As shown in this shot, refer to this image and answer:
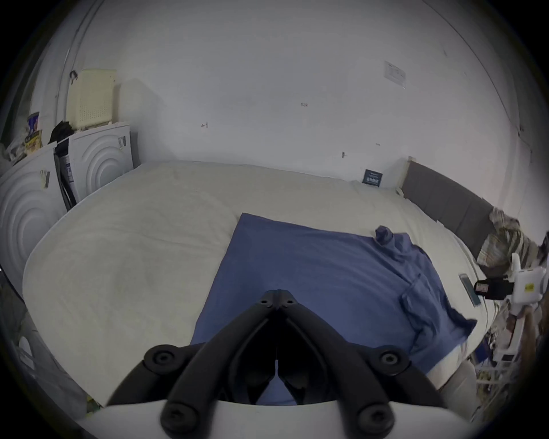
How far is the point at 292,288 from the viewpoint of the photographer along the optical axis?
29.6cm

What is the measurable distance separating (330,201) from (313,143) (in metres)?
0.550

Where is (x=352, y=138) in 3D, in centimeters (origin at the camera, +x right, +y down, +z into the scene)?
(55.9, -58.1, 98.9)

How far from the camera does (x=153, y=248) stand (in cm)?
30.9

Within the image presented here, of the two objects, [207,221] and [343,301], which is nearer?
[343,301]

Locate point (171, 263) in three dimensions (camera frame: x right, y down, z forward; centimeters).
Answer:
(-21.7, 9.1, 29.2)

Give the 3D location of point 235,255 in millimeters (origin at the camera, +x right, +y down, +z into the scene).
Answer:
(-86, 76, 342)

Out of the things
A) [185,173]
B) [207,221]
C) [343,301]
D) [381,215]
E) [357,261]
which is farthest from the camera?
[185,173]

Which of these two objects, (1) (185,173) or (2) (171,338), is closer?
(2) (171,338)

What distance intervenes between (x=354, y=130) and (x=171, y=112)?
4.329 feet

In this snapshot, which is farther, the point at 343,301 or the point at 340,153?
the point at 340,153

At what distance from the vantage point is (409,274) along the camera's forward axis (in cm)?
34.6

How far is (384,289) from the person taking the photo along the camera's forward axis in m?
0.308

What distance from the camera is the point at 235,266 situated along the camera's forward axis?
0.318 meters

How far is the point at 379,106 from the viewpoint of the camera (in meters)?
0.843

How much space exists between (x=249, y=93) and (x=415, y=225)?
1212 millimetres

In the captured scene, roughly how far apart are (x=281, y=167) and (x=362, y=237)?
792 mm

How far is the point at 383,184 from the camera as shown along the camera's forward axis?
1159mm

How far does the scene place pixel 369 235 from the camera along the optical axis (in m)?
0.490

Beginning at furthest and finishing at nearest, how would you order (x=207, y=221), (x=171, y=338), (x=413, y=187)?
(x=413, y=187)
(x=207, y=221)
(x=171, y=338)

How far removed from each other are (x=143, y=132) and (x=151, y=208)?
103.2 centimetres

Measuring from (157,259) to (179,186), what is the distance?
0.407m

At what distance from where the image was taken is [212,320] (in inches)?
8.54
